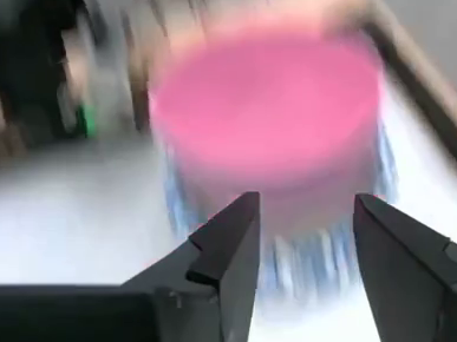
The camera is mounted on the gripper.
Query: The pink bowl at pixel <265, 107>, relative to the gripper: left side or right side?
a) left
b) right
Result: a
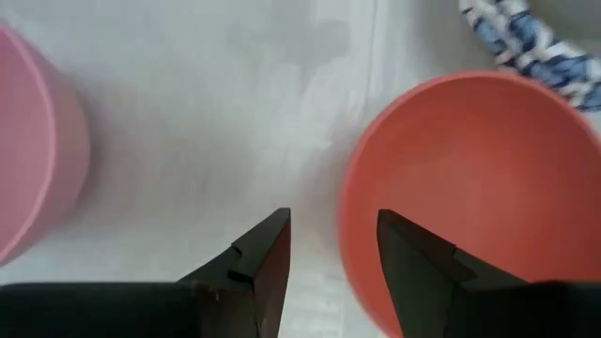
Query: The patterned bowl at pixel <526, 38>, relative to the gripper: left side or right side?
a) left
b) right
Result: b
